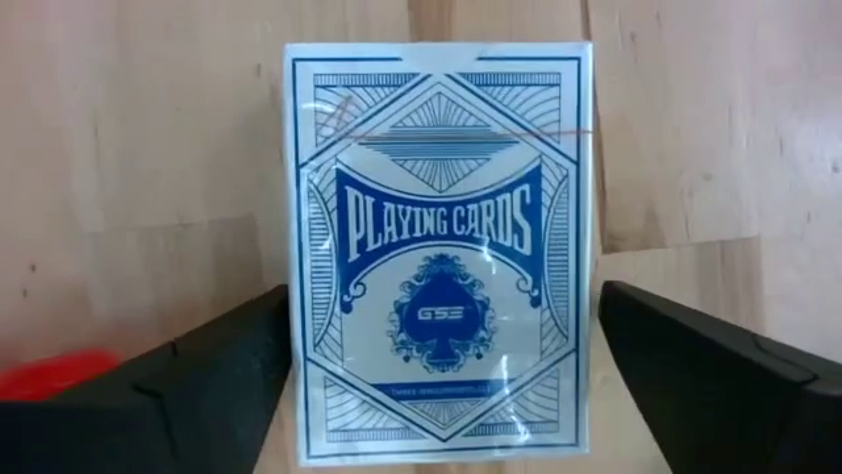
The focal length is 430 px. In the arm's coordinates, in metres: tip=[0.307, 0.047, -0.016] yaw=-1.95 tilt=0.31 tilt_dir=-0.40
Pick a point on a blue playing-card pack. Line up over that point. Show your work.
Blue playing-card pack: at (441, 250)
Going straight down, the gripper lands at: (460, 307)
Error right in the picture ≈ -0.007 m
Error up in the picture ≈ 0.017 m
Picture right, in the arm's axes = (cos(yaw), sin(yaw)) = (cos(-1.95), sin(-1.95)) = (-0.370, -0.929)
Picture up, in the arm's axes = (-sin(yaw), cos(yaw)) = (0.929, -0.370)
Move = error right × picture right + error up × picture up = -0.007 × (-0.370, -0.929) + 0.017 × (0.929, -0.370) = (0.018, 0.000) m
Target = tip + move = (0.307, 0.047) + (0.018, 0.000) = (0.325, 0.047) m
Distance to move = √(0.018² + 0.000²) = 0.018 m
Lined up to begin with (within 0.02 m)? 0.018 < 0.02, so yes
